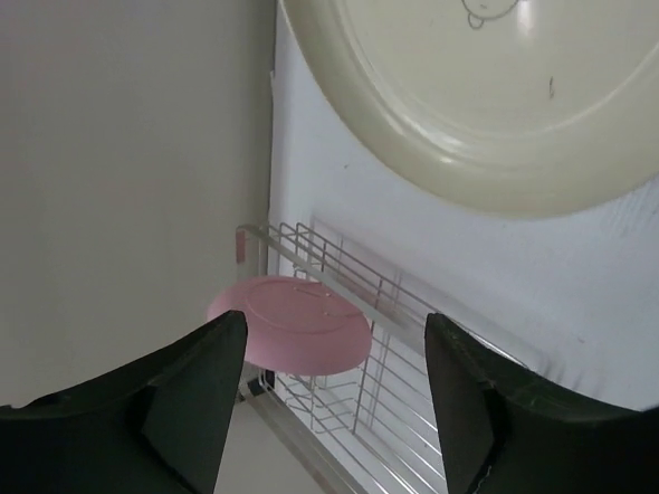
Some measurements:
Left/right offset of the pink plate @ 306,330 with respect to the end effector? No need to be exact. Maybe 4 cm left.
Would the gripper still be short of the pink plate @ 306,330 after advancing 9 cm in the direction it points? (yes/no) Yes
